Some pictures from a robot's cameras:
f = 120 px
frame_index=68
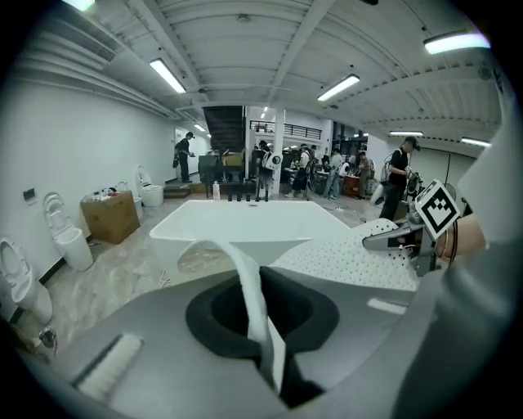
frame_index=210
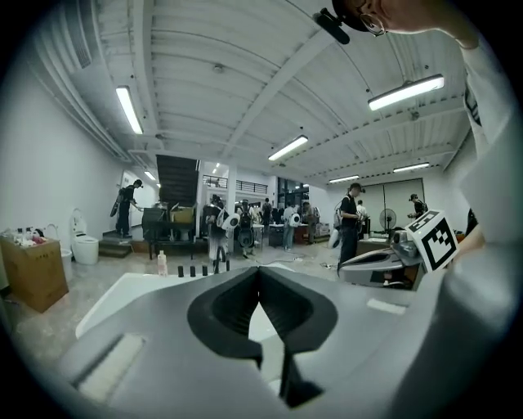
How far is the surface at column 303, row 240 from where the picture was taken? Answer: The camera is separated from the surface at column 303, row 240 by 16.9 ft.
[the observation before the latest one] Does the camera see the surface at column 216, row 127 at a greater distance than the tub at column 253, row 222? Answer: yes
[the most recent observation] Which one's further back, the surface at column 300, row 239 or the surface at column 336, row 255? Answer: Given the surface at column 300, row 239 and the surface at column 336, row 255, the farther one from the lens is the surface at column 300, row 239.
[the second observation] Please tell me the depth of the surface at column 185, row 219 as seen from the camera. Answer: The camera sees the surface at column 185, row 219 at a depth of 9.6 ft.
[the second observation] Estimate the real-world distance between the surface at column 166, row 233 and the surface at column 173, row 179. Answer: The direct distance between the surface at column 166, row 233 and the surface at column 173, row 179 works out to 6.7 ft.
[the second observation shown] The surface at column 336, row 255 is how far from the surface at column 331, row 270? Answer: The distance separating the surface at column 331, row 270 and the surface at column 336, row 255 is roughly 3.9 ft.
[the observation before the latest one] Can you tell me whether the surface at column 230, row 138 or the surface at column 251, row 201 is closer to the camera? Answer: Comparing how far the surface at column 230, row 138 and the surface at column 251, row 201 are from the camera, the nearer is the surface at column 251, row 201.
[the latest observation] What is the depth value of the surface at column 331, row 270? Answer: The camera sees the surface at column 331, row 270 at a depth of 7.4 ft.
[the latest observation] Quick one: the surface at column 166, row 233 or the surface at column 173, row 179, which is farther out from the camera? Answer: Checking the surface at column 173, row 179 against the surface at column 166, row 233, the farther from the camera turns out to be the surface at column 173, row 179.
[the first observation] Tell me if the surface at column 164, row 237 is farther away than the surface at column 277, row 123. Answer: no
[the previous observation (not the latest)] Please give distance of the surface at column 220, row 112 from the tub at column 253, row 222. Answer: The distance of the surface at column 220, row 112 from the tub at column 253, row 222 is about 13.7 ft.
